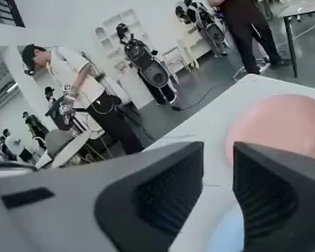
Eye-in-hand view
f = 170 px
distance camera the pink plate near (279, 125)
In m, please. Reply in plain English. Approximately 0.38 m.
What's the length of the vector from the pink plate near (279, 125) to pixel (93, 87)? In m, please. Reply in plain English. Just about 1.73 m.
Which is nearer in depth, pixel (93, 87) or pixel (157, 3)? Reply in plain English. Looks like pixel (93, 87).
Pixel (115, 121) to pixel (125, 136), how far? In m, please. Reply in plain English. About 0.20 m, straight-line.
